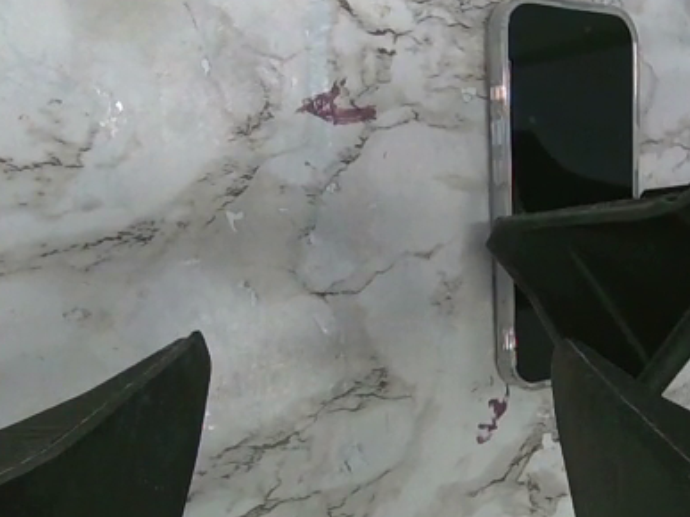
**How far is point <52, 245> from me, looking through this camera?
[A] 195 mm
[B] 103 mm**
[A]

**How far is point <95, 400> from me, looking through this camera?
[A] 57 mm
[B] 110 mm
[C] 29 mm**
[B]

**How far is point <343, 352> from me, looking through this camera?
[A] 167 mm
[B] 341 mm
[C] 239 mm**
[C]

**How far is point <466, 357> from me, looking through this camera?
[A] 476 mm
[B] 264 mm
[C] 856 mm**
[B]

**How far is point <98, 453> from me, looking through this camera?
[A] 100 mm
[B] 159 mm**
[A]

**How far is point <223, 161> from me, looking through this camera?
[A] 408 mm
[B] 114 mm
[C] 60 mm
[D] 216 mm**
[D]

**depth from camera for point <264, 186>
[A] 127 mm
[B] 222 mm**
[B]

